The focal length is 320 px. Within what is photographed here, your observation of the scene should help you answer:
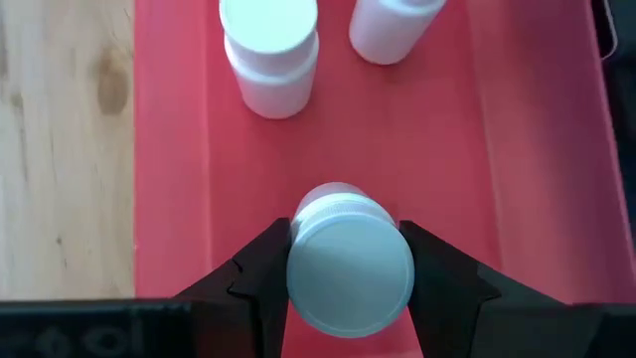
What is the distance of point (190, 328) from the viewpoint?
3.6 cm

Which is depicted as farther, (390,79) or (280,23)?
(390,79)

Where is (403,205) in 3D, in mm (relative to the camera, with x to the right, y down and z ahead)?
(50, 14, 193)

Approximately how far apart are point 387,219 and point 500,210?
136 millimetres

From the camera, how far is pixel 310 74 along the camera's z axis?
0.15m

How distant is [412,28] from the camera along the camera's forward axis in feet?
0.52

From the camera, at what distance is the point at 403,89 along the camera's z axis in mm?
203

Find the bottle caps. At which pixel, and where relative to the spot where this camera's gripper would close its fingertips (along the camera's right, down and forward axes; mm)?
[350, 268], offset (-2, 5, -21)

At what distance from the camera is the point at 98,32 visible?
0.19 m

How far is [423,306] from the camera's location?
84 millimetres

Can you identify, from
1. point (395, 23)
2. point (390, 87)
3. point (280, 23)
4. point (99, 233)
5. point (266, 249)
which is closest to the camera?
point (266, 249)

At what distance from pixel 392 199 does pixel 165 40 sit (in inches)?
5.77

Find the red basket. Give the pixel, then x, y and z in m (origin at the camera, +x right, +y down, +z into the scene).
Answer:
(437, 130), at (0.074, -0.032, 0.201)

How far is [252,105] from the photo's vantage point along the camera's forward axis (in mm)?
175

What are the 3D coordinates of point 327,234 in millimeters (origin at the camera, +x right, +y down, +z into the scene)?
(2, 14, 88)

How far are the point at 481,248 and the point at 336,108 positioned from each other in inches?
4.78

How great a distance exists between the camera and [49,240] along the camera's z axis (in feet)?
0.56

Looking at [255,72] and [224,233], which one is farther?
[224,233]

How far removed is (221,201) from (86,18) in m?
0.14
